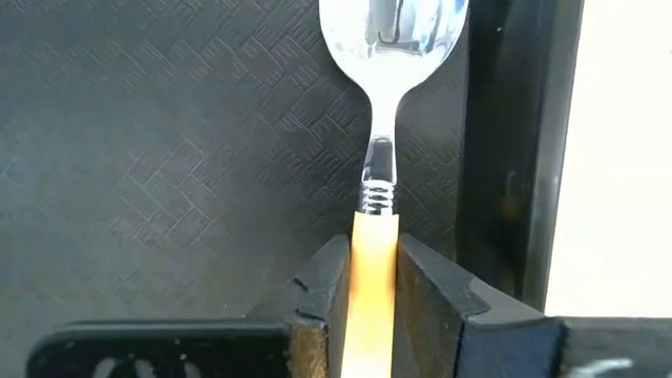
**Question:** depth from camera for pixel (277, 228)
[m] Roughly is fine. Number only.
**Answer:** 0.12

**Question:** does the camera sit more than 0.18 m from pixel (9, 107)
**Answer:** no

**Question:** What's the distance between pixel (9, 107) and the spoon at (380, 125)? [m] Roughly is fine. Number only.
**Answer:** 0.13

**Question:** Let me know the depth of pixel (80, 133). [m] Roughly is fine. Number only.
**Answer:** 0.12

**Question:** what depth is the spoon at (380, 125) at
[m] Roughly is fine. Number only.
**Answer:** 0.10

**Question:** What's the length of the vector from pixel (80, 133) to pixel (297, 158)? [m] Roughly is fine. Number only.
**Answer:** 0.08

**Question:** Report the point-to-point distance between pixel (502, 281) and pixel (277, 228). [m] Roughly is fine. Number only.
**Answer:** 0.08

